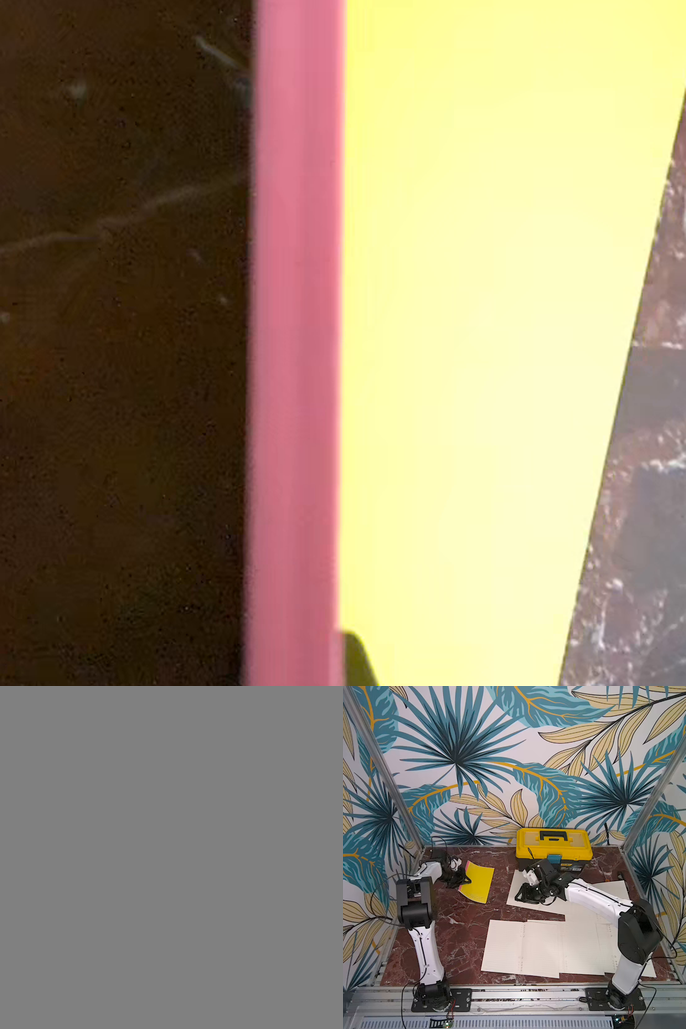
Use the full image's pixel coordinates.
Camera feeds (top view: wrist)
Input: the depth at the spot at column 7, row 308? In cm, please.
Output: Depth: 9.4 cm.
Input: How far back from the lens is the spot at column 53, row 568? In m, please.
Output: It's 0.108 m away.
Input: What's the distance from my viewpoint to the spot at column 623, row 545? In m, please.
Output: The spot at column 623, row 545 sits about 0.204 m away.
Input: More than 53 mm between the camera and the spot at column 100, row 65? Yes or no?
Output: Yes.
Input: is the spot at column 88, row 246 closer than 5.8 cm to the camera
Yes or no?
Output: No.
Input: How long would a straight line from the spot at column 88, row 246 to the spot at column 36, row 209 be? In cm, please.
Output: It's about 0.8 cm.
